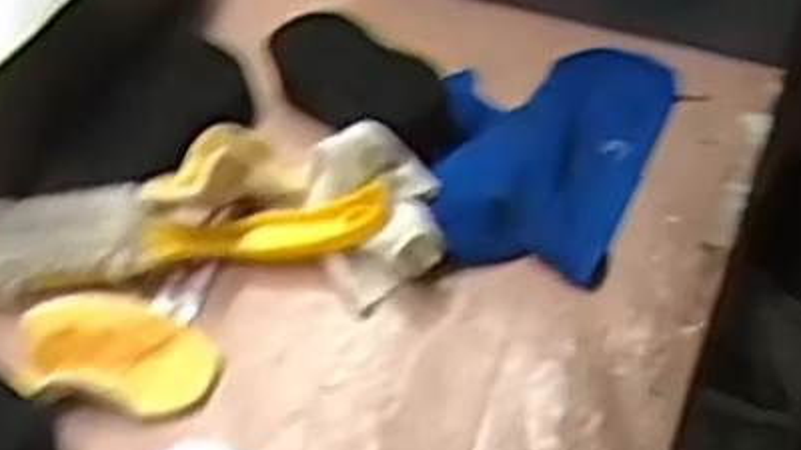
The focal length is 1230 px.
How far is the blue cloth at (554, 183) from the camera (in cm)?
72.6
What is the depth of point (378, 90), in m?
0.707
